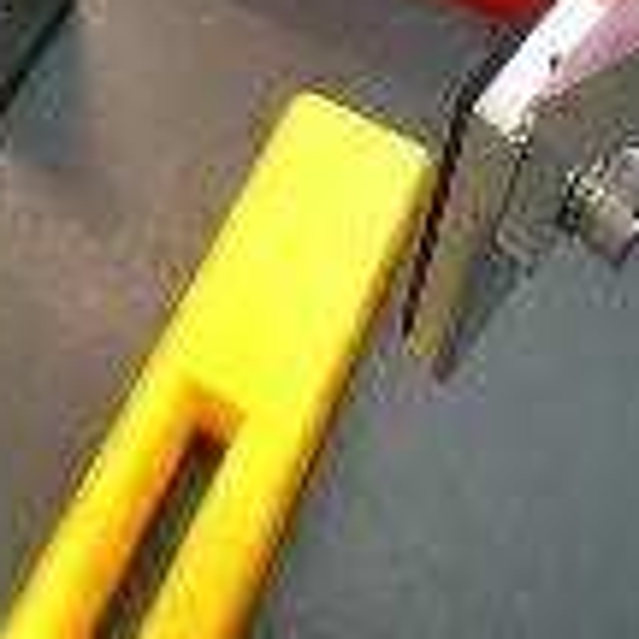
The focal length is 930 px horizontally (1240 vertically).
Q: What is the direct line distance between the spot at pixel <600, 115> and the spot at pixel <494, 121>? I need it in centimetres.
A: 1.3 cm.
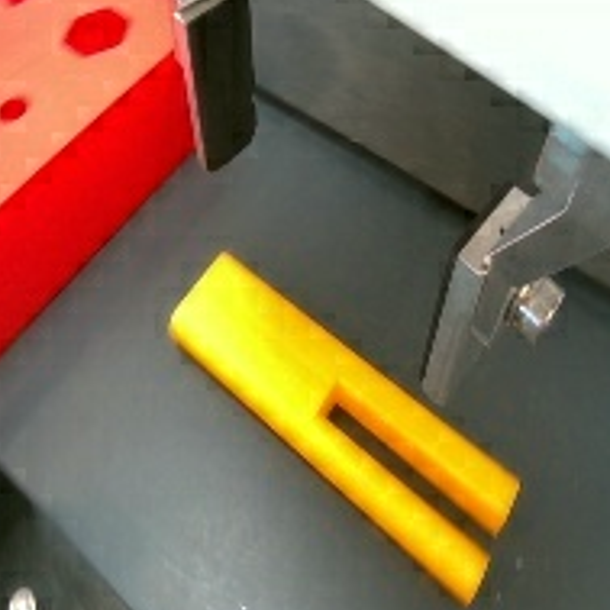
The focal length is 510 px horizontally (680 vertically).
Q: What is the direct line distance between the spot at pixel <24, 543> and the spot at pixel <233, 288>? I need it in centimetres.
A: 11.4 cm.
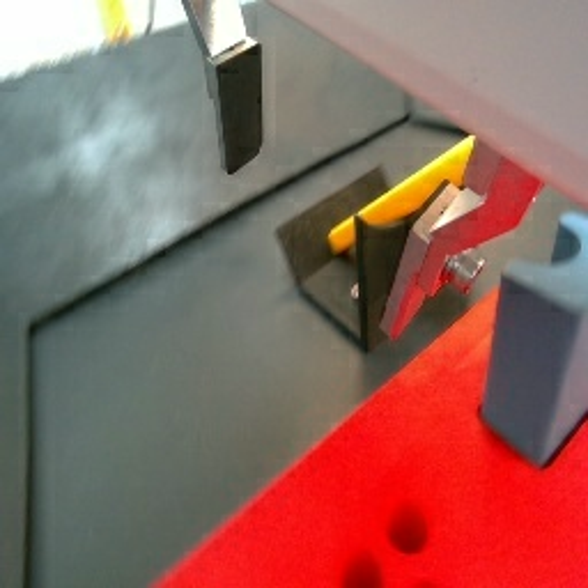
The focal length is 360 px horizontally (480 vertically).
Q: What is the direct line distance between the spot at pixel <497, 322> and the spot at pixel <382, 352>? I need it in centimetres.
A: 12.4 cm.
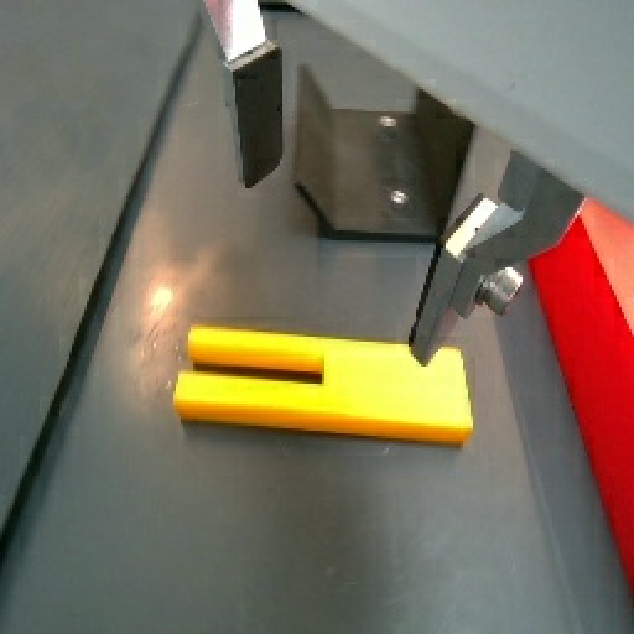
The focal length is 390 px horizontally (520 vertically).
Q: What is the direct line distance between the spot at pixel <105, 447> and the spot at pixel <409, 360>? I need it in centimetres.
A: 16.2 cm.
